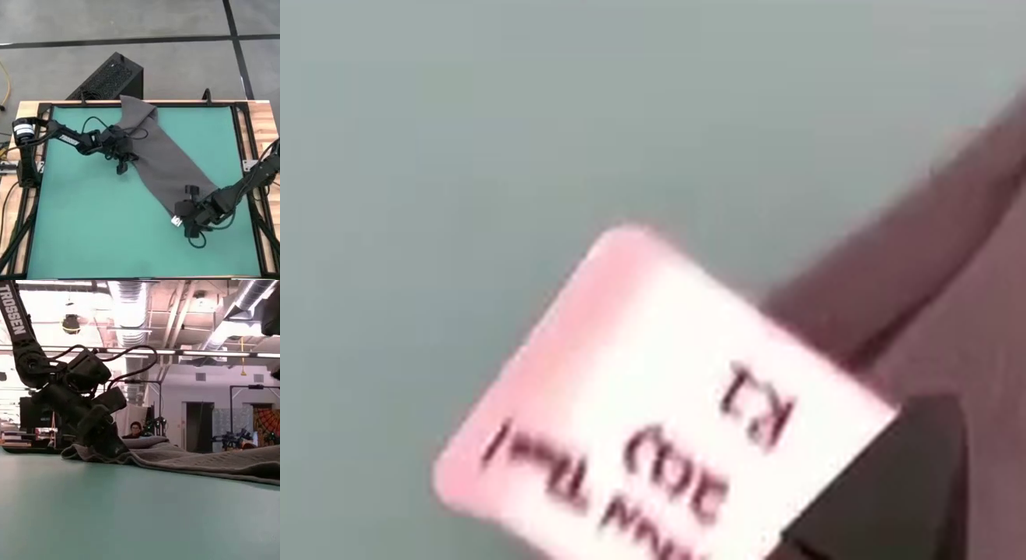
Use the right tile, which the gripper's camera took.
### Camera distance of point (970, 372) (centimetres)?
Its depth is about 15.5 centimetres.

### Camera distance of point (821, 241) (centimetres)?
Its depth is about 16.7 centimetres.

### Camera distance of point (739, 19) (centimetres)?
Its depth is about 17.6 centimetres.

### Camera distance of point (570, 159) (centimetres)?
Its depth is about 17.4 centimetres.

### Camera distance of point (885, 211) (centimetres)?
Its depth is about 16.6 centimetres.

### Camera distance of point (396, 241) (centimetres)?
Its depth is about 17.3 centimetres.

